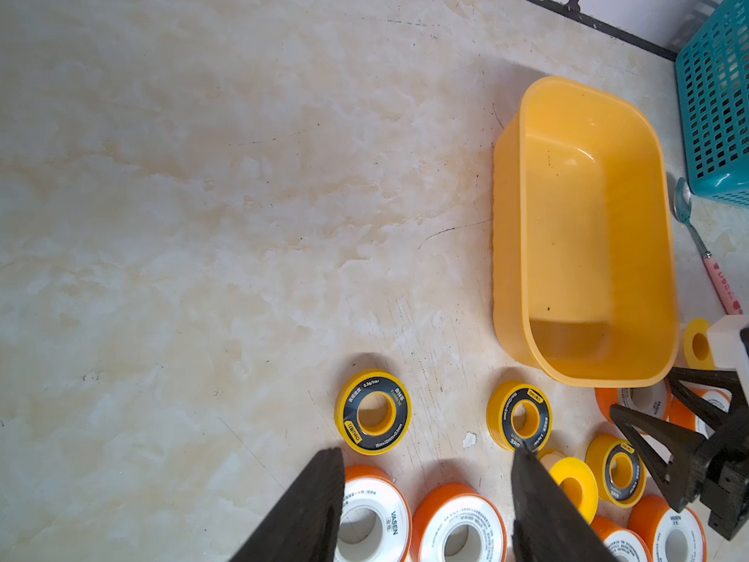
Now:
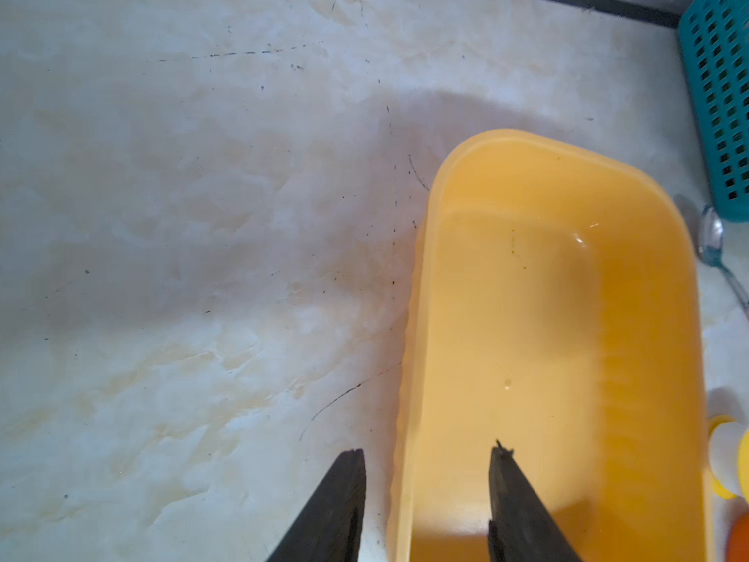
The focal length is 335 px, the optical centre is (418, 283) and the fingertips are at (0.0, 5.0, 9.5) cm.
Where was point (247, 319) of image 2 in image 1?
[396, 173]
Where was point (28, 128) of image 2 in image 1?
[294, 41]
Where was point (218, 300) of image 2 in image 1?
[382, 158]
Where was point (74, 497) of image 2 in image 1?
[304, 240]
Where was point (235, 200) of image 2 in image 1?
[395, 105]
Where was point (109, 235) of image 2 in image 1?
[330, 108]
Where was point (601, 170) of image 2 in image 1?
[608, 102]
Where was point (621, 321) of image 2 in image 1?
[619, 208]
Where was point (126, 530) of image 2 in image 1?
[328, 266]
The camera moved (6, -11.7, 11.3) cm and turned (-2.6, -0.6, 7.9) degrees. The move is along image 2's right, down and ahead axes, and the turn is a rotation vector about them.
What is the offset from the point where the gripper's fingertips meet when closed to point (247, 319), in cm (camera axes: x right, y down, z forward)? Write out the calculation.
Same point in image 1: (396, 173)
Lens distortion: small, but non-square pixels can throw off triangulation
Depth ≈ 17.4 cm
Right of the camera = (x - centre x) * depth / focal length = (247 - 418) * 17.4 / 335 = -8.9 cm
Down from the camera = (y - centre y) * depth / focal length = (319 - 283) * 17.4 / 335 = 1.9 cm
Offset = (right, down, depth) - fingertips = (-8.9, 1.9, 17.4) - (0.0, 5.0, 9.5) = (-8.9, -3.1, 7.9) cm
Between the fingers? no
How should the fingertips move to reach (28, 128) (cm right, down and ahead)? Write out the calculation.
Same point in image 1: (294, 41)
Lens distortion: small
Without the rotation = (294, 41) rotated by (2.6, 0.6, -7.9) degrees = (260, 38)
Disparity in x = 260 - 28 = 232 px
Pixels from centre = 260 - 418 = -158 px
Depth = (focal length * move right - pixels from centre * move ahead) / disparity = (335 * 6 - (-158) * 11.3) / 232 = (2010 - (-1785.4)) / 232 = 3795.4 / 232 = 16.4 cm
Right of the camera ≈ -19.2 cm
Down from the camera ≈ -7.1 cm
Offset = (right, down, depth) - fingertips = (-19.2, -7.1, 16.4) - (0.0, 5.0, 9.5) = (-19.2, -12.1, 6.9) cm
Between the fingers? no
